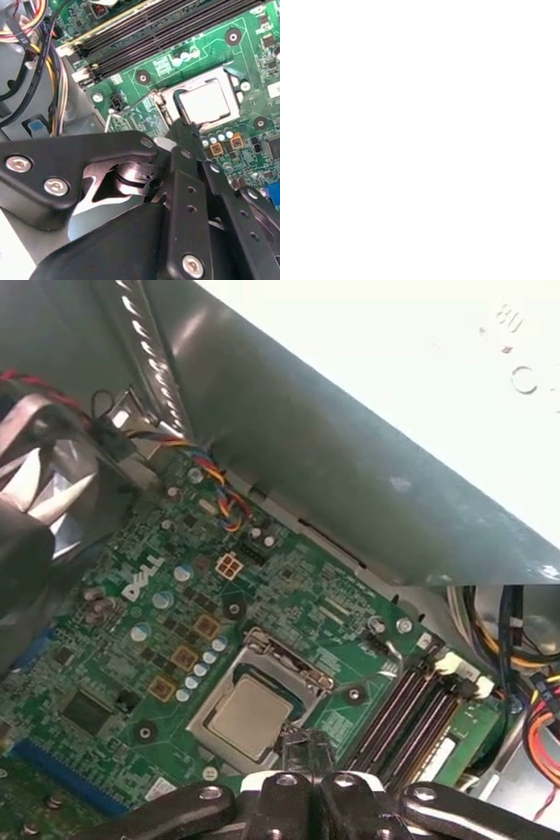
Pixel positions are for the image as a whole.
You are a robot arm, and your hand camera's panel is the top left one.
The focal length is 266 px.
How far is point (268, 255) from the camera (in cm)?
8.0
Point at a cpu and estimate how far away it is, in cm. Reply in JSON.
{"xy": [208, 102], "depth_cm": 21.9}
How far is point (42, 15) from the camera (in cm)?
17.4
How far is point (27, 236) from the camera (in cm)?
6.9
